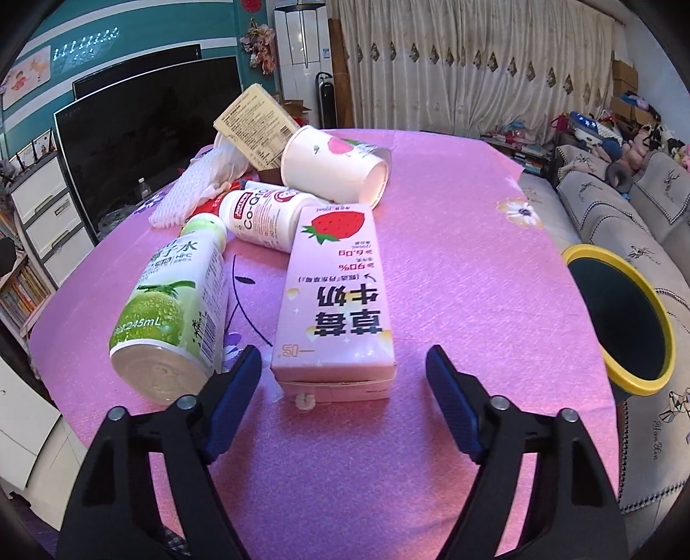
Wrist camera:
Edge to edge, how wide is the carton at (334, 339) in millimetres? No need to be exact.
Answer: 47
Please report the distance between the lens and the carton at (334, 339). Give it in millimetres. No need to be exact.
Answer: 102
